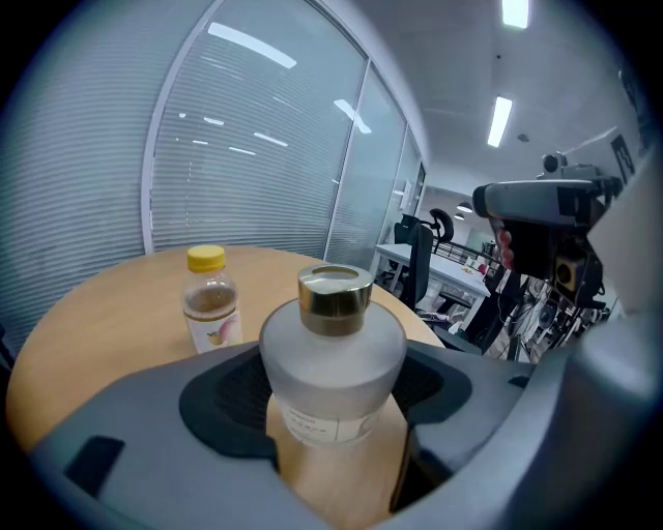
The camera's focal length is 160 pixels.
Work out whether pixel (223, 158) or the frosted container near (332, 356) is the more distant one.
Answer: pixel (223, 158)
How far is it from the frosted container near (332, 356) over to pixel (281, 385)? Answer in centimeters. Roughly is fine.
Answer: 3
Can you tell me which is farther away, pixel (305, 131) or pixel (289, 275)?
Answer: pixel (305, 131)
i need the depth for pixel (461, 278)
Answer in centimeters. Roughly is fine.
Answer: 97
